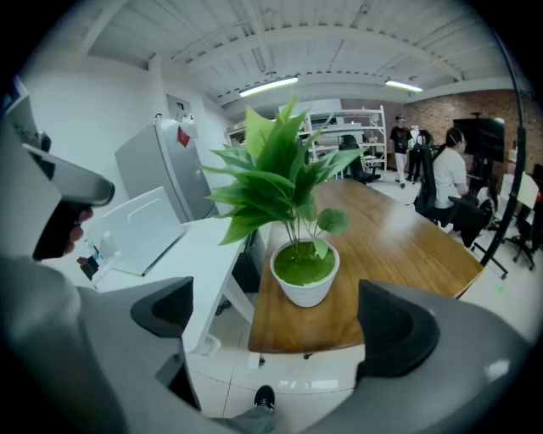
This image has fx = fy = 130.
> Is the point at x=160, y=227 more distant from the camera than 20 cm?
yes
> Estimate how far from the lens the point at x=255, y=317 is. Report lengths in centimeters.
approx. 20.1 cm
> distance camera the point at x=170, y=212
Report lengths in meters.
approx. 0.490 m
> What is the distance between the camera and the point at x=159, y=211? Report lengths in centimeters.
approx. 43.8 cm
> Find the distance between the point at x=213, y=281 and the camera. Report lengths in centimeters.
approx. 27.1 cm
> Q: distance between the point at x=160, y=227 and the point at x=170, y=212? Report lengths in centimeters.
approx. 8.6 cm
